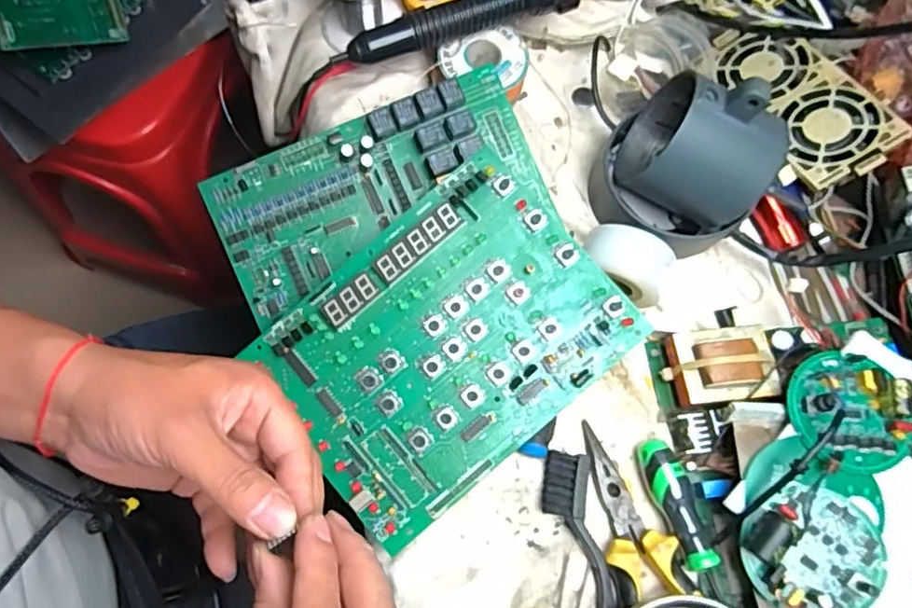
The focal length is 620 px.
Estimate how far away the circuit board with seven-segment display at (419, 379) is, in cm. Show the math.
Edge pixels: (325, 478), (589, 256)
Physical span: about 21.8 cm
Span in the image = sqrt((589 - 325)^2 + (478 - 256)^2) = 345 px
Distance = focal length * physical span / span in the image = 620 * 21.8 / 345 = 39.2 cm
